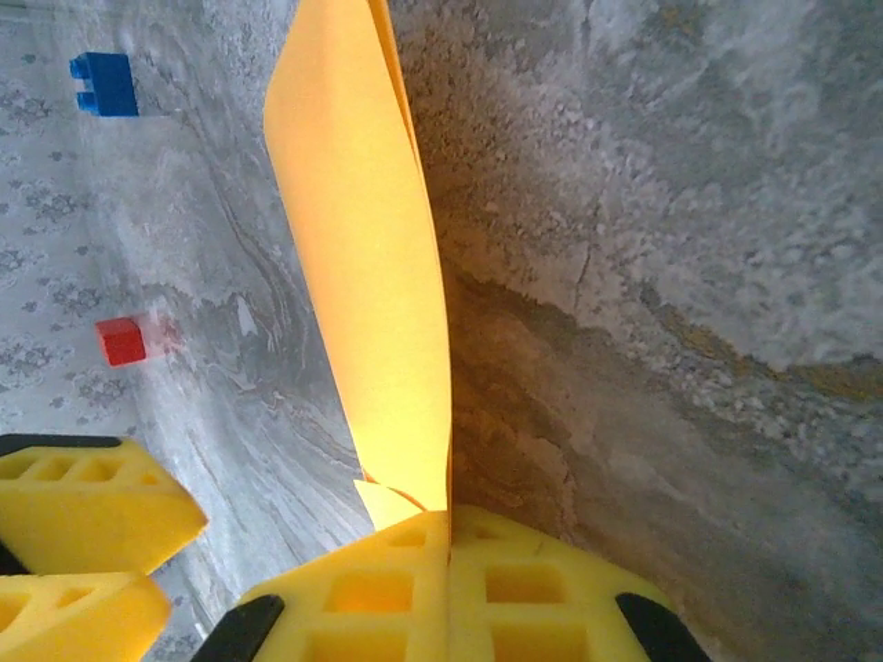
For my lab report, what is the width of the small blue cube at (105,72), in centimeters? Roughly 2.6 centimeters.
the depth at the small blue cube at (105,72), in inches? About 11.2 inches from the camera.
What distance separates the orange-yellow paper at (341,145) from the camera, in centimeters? I'd say 12.7 centimeters.
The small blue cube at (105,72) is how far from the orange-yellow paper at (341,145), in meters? Roughly 0.242 meters in a straight line.
